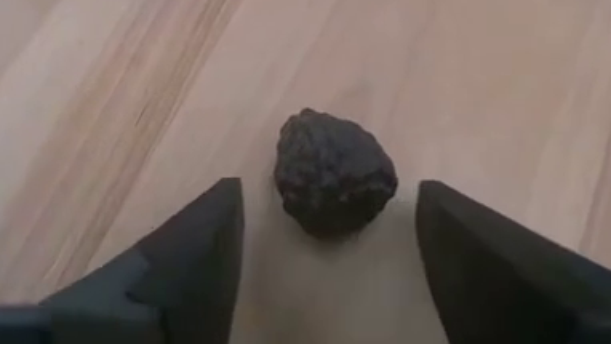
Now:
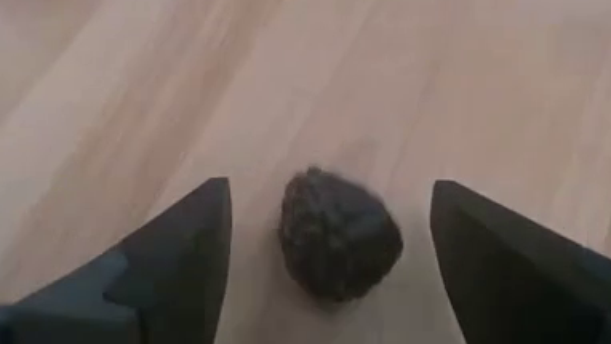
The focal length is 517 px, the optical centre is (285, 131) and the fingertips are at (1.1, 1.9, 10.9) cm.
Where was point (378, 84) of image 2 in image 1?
[372, 30]
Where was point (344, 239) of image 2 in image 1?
[338, 174]
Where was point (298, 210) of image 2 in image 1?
[293, 151]
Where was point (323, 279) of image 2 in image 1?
[319, 213]
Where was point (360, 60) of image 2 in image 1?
[354, 6]
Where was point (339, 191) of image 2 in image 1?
[333, 129]
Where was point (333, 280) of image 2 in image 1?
[329, 219]
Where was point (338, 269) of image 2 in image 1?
[333, 203]
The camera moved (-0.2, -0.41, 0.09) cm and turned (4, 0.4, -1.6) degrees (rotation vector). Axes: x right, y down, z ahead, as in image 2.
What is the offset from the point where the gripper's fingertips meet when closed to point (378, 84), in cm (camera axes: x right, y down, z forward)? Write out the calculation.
Match in image 1: (372, 30)
Lens distortion: small
Without the rotation = (372, 30) rotated by (-4, -0.4, 1.6) degrees = (370, 69)
Shift in y = 69 - 84 = -15 px
Pixels from centre = 69 - 131 = -62 px
Depth = (focal length · move down - pixels from centre · move ahead) / shift = (517 · (-0.41) - (-62) · 0.09) / (-15) = (-211.97 - (-5.58)) / (-15) = -206.39 / (-15) = 13.8 cm
Right of the camera = (x - centre x) · depth / focal length = (378 - 285) · 13.8 / 517 = 2.5 cm
Down from the camera = (y - centre y) · depth / focal length = (84 - 131) · 13.8 / 517 = -1.3 cm
From the fingertips = (right, down, depth) - fingertips = (2.5, -1.3, 13.8) - (1.1, 1.9, 10.9) = (1.4, -3.2, 2.9) cm
Between the fingers? no
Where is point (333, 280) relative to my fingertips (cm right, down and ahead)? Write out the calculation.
Match in image 1: (329, 219)
Lens distortion: small
Without the rotation = (329, 219) rotated by (-4, -0.4, 1.6) degrees = (323, 258)
Shift in y = 258 - 280 = -22 px
Pixels from centre = 258 - 131 = 127 px
Depth = (focal length · move down - pixels from centre · move ahead) / shift = (517 · (-0.41) - 127 · 0.09) / (-22) = (-211.97 - 11.43) / (-22) = -223.4 / (-22) = 10.2 cm
Right of the camera = (x - centre x) · depth / focal length = (333 - 285) · 10.2 / 517 = 0.9 cm
Down from the camera = (y - centre y) · depth / focal length = (280 - 131) · 10.2 / 517 = 2.9 cm
From the fingertips = (right, down, depth) - fingertips = (0.9, 2.9, 10.2) - (1.1, 1.9, 10.9) = (-0.2, 1.0, -0.7) cm
Between the fingers? yes
